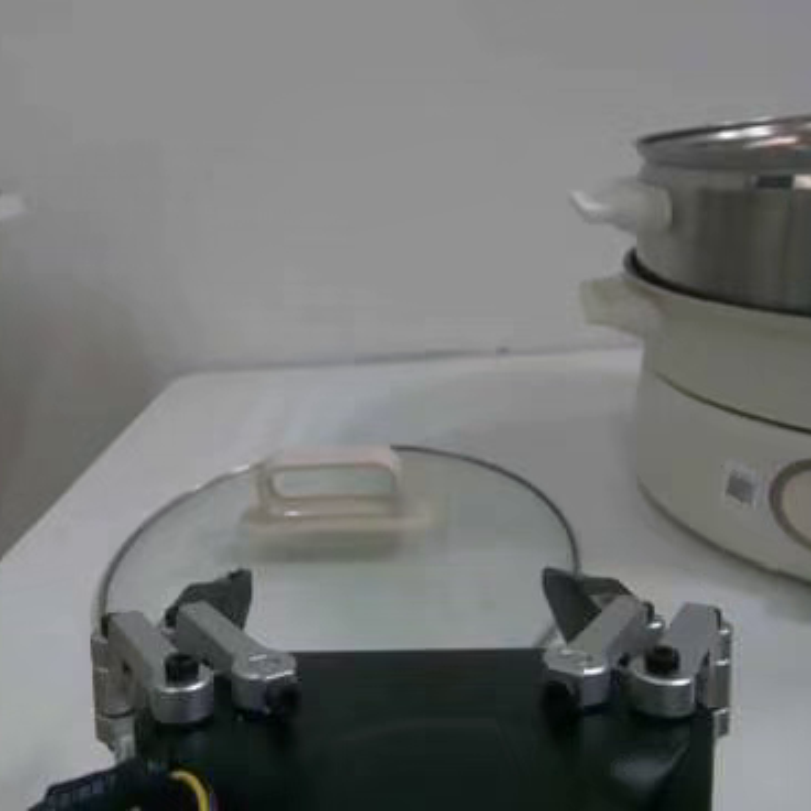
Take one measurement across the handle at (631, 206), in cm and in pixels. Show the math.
Actual size: about 5.2 cm
Edges: (574, 206), (671, 206)
Size in the image = 671 - 574 = 97 px
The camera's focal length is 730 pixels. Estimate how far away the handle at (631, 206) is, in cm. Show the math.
Distance from the camera = focal length * actual size / size in the image = 730 * 5.2 / 97 = 39.1 cm
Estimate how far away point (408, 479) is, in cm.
52.5
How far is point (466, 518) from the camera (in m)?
0.471
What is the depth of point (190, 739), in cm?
14.6
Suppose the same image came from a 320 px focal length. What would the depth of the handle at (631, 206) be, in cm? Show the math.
Distance from the camera = focal length * actual size / size in the image = 320 * 5.2 / 97 = 17.2 cm
